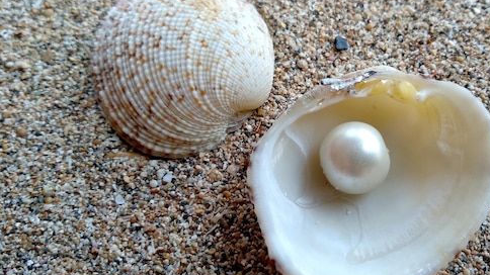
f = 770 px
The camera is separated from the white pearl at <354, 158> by 10.4 cm.
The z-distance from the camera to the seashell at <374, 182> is 10.6 cm.
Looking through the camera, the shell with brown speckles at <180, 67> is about 11.2 cm away.
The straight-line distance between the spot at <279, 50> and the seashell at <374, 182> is 2.8 cm.
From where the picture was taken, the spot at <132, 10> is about 11.7 cm away.
